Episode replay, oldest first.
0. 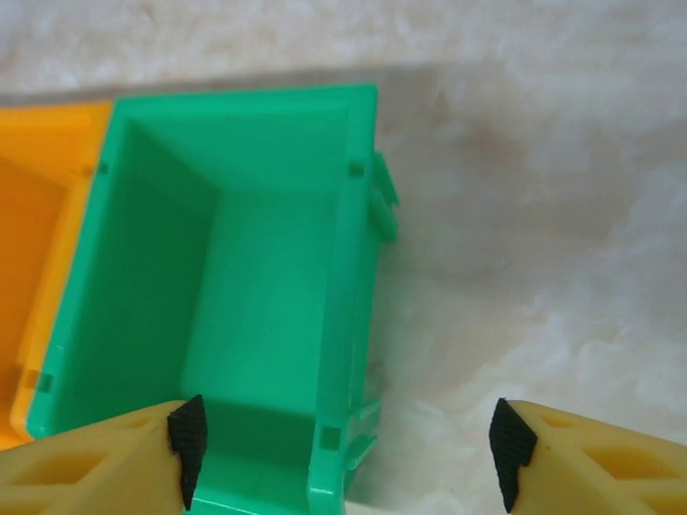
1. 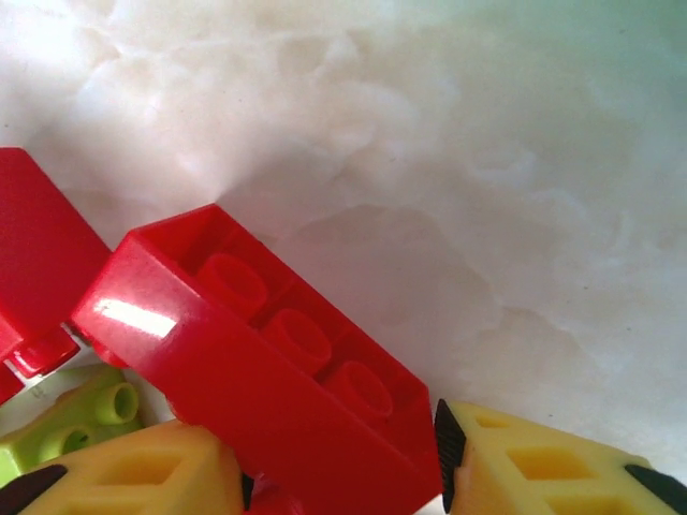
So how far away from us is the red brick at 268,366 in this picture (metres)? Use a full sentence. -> By my estimate, the red brick at 268,366 is 0.066 metres from the camera.
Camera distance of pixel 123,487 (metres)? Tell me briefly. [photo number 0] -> The range from the camera to pixel 123,487 is 0.062 metres.
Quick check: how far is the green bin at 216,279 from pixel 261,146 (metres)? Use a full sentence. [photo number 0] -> Measured point to point, the green bin at 216,279 and pixel 261,146 are 0.084 metres apart.
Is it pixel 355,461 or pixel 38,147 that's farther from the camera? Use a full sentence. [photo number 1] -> When pixel 355,461 and pixel 38,147 are compared by camera distance, the farther is pixel 38,147.
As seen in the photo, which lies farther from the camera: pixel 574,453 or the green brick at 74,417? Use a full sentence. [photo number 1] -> Of pixel 574,453 and the green brick at 74,417, the one with the larger depth is the green brick at 74,417.
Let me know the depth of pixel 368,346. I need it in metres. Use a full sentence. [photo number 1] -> From where the picture was taken, pixel 368,346 is about 0.091 metres away.
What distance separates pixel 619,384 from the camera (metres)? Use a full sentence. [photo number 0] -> Seen from the camera, pixel 619,384 lies at a depth of 0.178 metres.
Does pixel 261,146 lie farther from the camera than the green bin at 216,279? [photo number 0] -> No.
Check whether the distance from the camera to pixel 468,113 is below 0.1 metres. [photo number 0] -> No.
